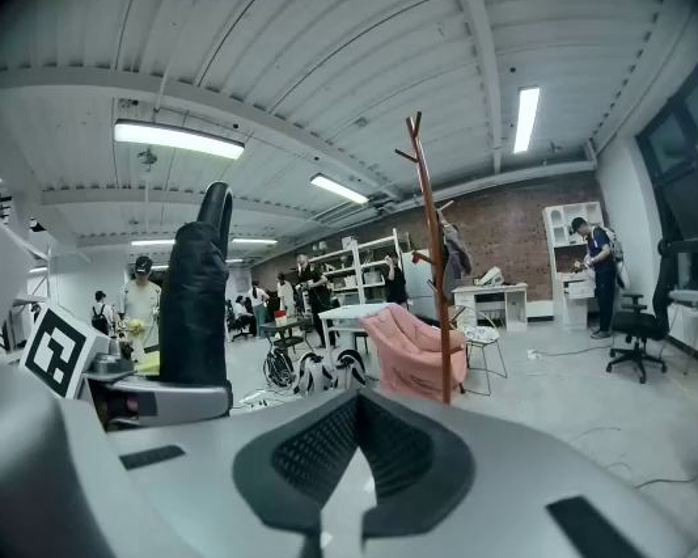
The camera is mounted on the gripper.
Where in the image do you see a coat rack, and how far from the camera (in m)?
(432, 261), 0.63 meters

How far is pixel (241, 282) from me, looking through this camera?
4.95 meters

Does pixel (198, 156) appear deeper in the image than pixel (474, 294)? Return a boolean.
False

